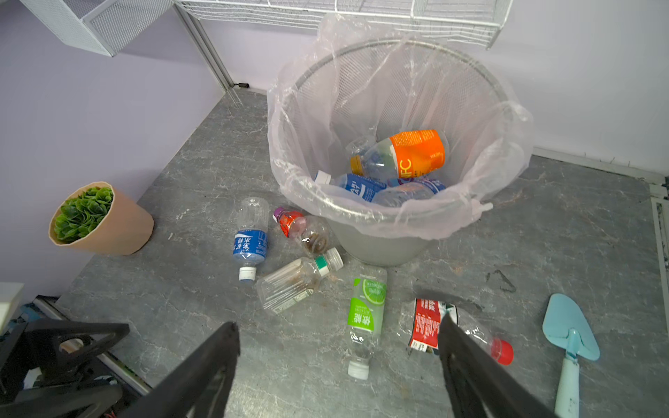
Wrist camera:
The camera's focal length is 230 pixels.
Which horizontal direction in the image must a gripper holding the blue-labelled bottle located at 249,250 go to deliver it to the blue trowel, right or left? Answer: right
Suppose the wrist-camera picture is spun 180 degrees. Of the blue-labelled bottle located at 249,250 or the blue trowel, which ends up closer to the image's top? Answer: the blue trowel
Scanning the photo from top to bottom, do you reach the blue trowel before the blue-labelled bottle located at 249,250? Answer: no
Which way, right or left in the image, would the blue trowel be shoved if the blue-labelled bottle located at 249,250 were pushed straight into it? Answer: right
